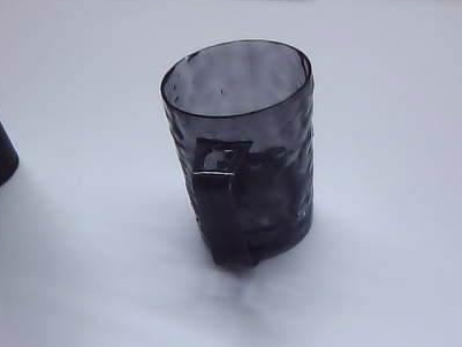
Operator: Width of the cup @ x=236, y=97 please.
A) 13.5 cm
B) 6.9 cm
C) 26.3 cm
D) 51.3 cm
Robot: B
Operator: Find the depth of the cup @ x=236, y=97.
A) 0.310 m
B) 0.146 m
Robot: A
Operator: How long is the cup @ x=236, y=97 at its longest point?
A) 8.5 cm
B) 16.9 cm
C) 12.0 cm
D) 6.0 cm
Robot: C
